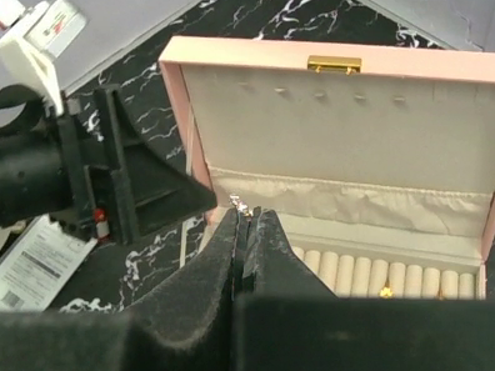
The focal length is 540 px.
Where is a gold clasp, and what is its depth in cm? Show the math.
Pixel: (319, 63)
Edge pixels: (307, 63), (360, 66)
Size in the image = √((360 − 307)² + (66 − 63)²) = 53 px
Real size ≈ 3.1 cm
Depth = focal length × real size ÷ size in the image = 540 × 3.1 ÷ 53 = 31.6 cm
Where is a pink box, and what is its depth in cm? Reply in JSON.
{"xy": [360, 138], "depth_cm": 37.8}
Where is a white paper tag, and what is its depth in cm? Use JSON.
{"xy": [25, 281], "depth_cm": 53.9}
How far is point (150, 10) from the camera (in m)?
0.762
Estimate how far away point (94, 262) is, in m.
0.548
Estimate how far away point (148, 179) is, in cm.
35.4
